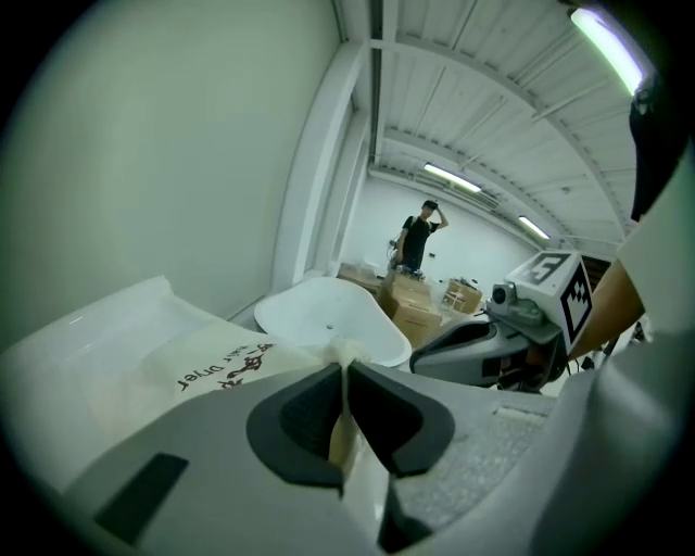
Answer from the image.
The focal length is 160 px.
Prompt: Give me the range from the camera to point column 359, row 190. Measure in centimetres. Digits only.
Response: 323

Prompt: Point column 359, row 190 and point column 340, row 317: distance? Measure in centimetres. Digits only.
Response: 282

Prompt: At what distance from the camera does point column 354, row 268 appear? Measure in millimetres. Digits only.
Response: 2230

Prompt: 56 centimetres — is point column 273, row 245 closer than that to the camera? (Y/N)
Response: N

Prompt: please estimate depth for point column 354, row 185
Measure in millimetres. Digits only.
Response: 2541

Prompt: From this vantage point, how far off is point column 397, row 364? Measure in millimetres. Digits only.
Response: 490

